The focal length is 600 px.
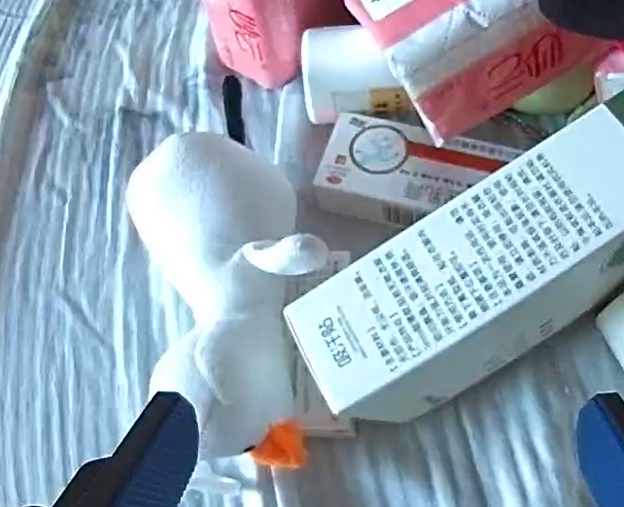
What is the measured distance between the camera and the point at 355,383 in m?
0.158

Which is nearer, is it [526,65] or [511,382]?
[526,65]

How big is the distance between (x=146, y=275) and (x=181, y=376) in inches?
3.60

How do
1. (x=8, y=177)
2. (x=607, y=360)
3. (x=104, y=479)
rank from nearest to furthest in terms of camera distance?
(x=104, y=479) → (x=607, y=360) → (x=8, y=177)

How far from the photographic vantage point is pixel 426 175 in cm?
24.0

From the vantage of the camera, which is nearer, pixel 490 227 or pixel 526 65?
pixel 490 227

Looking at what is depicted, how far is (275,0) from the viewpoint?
25.1 centimetres

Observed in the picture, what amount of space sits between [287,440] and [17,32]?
342mm

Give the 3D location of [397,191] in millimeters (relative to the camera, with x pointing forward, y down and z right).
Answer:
(239, -25, 34)

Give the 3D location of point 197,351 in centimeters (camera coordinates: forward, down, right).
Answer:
(18.9, 3.1, -3.7)

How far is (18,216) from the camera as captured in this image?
0.293 metres

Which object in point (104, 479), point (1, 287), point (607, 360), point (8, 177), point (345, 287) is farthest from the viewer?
point (8, 177)

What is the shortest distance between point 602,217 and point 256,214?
115 millimetres

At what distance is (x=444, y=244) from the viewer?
0.520ft

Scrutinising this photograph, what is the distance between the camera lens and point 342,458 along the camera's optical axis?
0.713 ft

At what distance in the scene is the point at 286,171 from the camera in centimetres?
27.0

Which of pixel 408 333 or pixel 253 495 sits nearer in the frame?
pixel 408 333

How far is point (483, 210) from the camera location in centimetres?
15.6

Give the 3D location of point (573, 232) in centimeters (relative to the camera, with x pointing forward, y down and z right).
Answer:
(14.5, -0.5, 6.8)

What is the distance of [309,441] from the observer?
0.222 m

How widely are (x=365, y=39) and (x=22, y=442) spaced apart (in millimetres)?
234

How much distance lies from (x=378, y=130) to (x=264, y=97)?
0.076m
